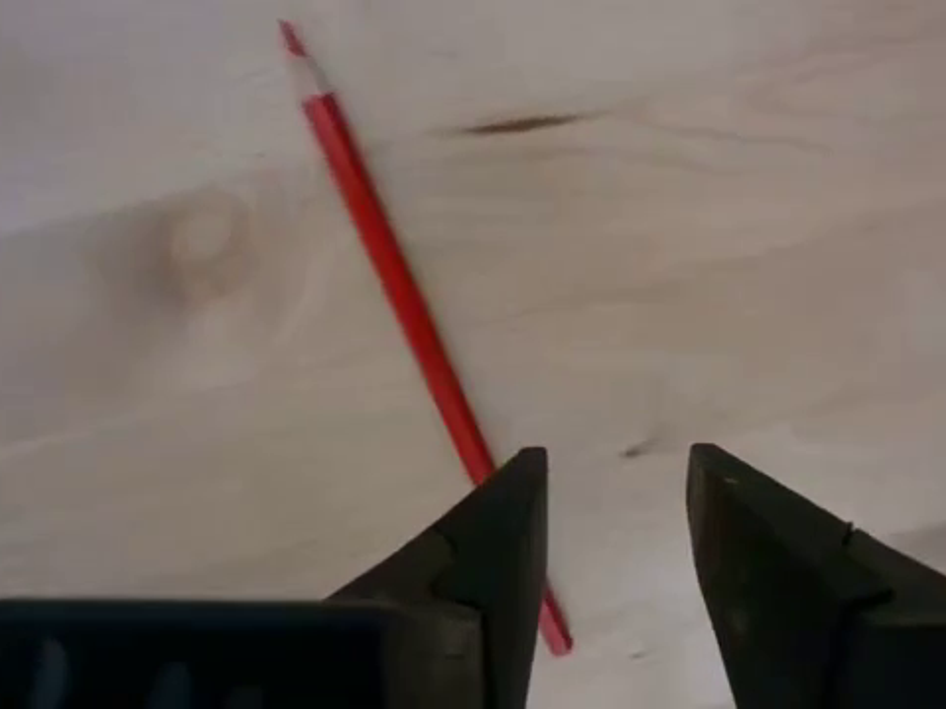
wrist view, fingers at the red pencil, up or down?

up

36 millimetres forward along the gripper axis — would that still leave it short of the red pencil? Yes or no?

yes

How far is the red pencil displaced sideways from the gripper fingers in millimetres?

left 61 millimetres

